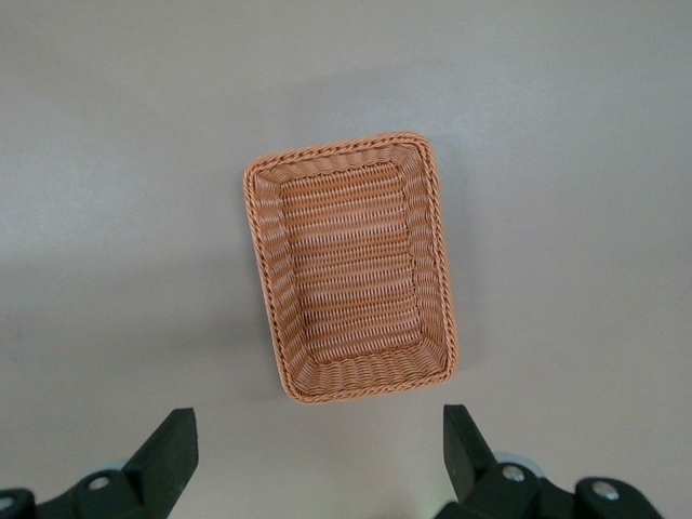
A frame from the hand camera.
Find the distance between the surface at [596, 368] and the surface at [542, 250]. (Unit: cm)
20.4

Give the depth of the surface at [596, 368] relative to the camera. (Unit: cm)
62.7

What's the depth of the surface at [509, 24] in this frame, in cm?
54.7

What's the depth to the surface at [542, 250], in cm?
59.9

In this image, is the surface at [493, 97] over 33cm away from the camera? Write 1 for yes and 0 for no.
1

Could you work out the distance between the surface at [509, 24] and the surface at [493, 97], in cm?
9.4

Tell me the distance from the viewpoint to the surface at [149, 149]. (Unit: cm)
58.5

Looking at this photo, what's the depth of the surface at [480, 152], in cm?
57.7

